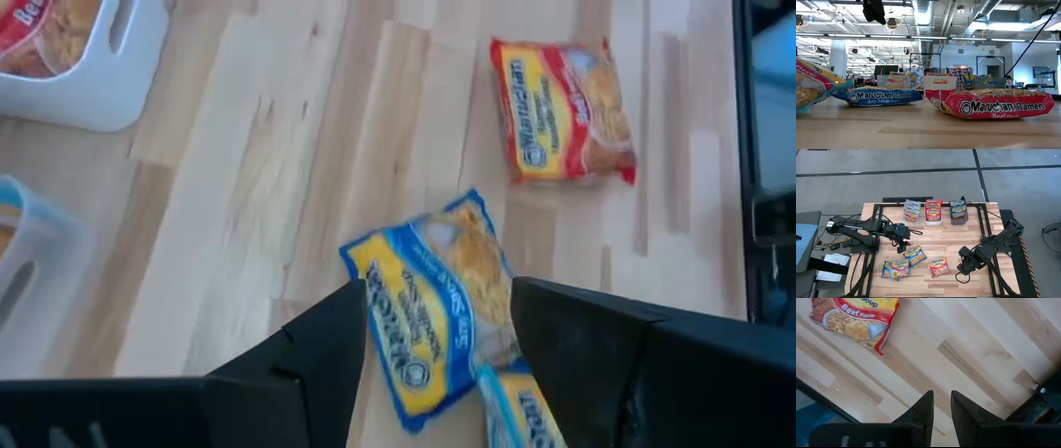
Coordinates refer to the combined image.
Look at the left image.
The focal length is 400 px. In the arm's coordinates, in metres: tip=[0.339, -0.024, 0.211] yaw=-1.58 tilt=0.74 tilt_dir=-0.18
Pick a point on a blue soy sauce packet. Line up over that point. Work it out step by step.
Blue soy sauce packet: at (434, 311)
Going straight down, the gripper lands at: (379, 352)
Offset right in the image ≈ 0.038 m
Offset up in the image ≈ 0.028 m
Image right, in the arm's axes = (cos(yaw), sin(yaw)) = (cos(-1.58), sin(-1.58)) = (-0.009, -1.000)
Image up, in the arm's axes = (-sin(yaw), cos(yaw)) = (1.000, -0.009)
Move = offset right × image right + offset up × image up = 0.038 × (-0.009, -1.000) + 0.028 × (1.000, -0.009) = (0.028, -0.038) m
New position = tip + move = (0.339, -0.024) + (0.028, -0.038) = (0.367, -0.062) m
Length of the move = √(0.028² + (-0.038)²) = 0.047 m
Already lined up (within 0.02 m)? 0.047 ≥ 0.02, so no
